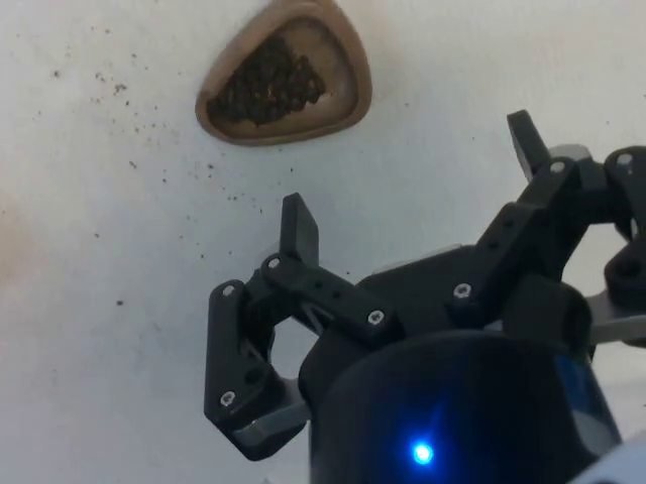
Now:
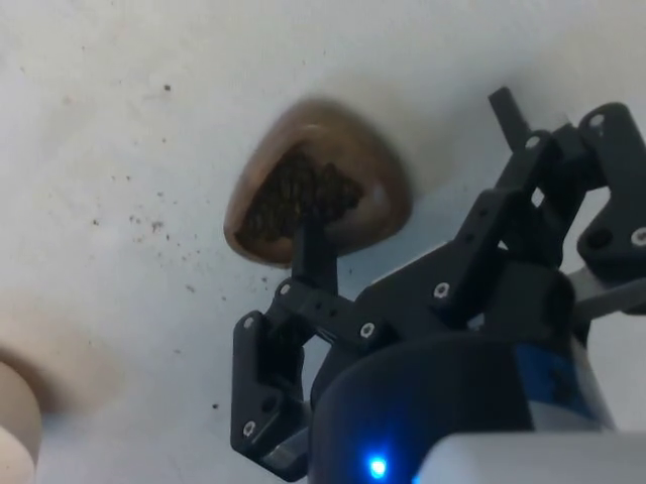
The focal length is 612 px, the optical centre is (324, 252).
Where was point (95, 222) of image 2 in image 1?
[56, 73]
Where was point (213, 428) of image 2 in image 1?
[110, 329]
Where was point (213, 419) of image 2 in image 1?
[113, 319]
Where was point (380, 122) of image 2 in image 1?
[354, 25]
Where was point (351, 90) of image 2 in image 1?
out of view
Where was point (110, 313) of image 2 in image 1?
[39, 180]
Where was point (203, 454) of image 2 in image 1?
[90, 359]
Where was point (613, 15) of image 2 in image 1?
out of view
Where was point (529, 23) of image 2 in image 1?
out of view
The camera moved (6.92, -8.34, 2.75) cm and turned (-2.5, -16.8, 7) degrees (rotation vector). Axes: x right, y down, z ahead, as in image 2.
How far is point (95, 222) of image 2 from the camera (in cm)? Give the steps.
Match in image 1: (56, 73)
Lens distortion: small
Corrected for the turn = (56, 73) rotated by (2.5, 16.8, -7) degrees = (229, 81)
Disparity in y = 81 - 222 = -141 px
Pixels from centre = 81 - 252 = -171 px
Depth = (focal length * move down - pixels from centre * move ahead) / disparity = (612 * (-8.34) - (-171) * 2.75) / (-141) = (-5104.08 - (-470.25)) / (-141) = -4633.83 / (-141) = 32.9 cm
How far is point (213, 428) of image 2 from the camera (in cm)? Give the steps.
Match in image 1: (110, 329)
Lens distortion: small
Corrected for the turn = (110, 329) rotated by (2.5, 16.8, -7) degrees = (306, 312)
Disparity in y = 312 - 428 = -116 px
Pixels from centre = 312 - 252 = 60 px
Depth = (focal length * move down - pixels from centre * move ahead) / disparity = (612 * (-8.34) - 60 * 2.75) / (-116) = (-5104.08 - 165) / (-116) = -5269.08 / (-116) = 45.4 cm
